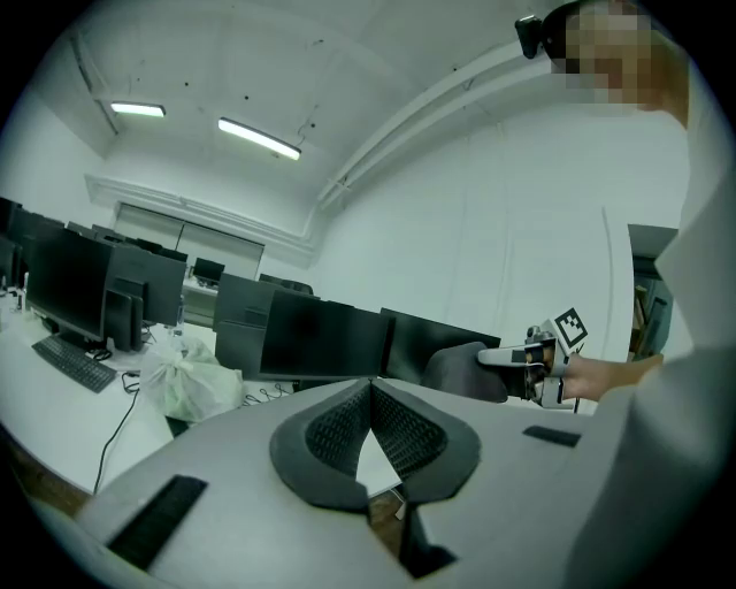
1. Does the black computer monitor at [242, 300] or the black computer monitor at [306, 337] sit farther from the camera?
The black computer monitor at [242, 300].
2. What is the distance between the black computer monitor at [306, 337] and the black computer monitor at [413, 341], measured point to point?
521 millimeters.
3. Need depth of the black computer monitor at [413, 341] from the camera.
853 millimeters.
